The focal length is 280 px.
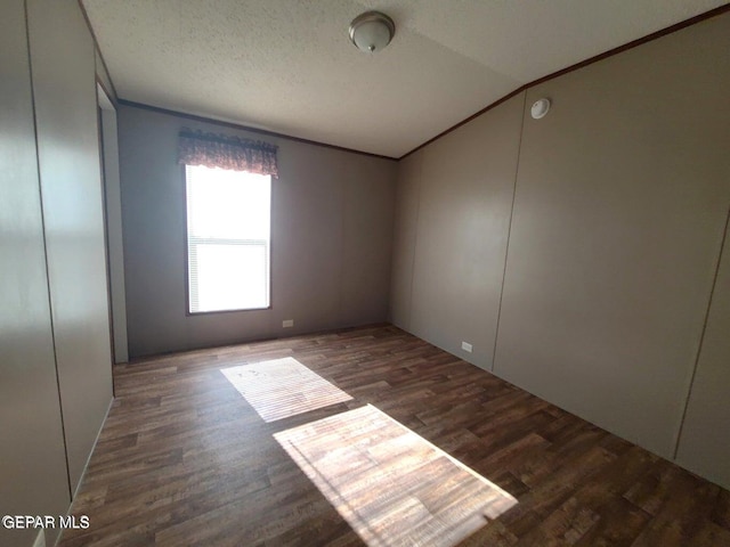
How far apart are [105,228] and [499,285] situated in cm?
369

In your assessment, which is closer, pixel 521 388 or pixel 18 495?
pixel 18 495

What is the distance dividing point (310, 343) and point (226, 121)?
9.18 feet

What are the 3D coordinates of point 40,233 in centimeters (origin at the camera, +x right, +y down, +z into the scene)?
(-133, -17, 114)

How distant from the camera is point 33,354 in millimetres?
1057

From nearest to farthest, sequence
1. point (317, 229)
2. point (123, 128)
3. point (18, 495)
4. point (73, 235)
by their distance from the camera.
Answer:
point (18, 495), point (73, 235), point (123, 128), point (317, 229)

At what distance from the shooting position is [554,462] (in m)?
1.83

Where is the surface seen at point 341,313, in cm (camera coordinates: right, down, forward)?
(-36, 62, 424)

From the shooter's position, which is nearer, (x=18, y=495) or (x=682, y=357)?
(x=18, y=495)

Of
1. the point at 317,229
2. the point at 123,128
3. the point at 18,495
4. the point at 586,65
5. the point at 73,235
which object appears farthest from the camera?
the point at 317,229

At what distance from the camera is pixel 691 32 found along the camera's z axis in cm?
175

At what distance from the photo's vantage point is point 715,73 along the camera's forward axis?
1.69 meters

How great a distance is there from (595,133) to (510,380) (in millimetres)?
2312

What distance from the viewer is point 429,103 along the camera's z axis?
9.45 ft

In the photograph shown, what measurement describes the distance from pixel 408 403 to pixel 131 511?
185 centimetres

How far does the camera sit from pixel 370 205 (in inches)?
166

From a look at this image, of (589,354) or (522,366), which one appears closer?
(589,354)

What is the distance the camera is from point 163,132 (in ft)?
9.40

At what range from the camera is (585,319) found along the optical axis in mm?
2287

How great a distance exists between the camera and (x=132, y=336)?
296 centimetres

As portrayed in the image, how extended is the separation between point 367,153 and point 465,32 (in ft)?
7.23

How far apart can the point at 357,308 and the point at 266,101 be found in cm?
290

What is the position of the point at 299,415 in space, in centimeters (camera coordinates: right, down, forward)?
(-51, 111, 217)
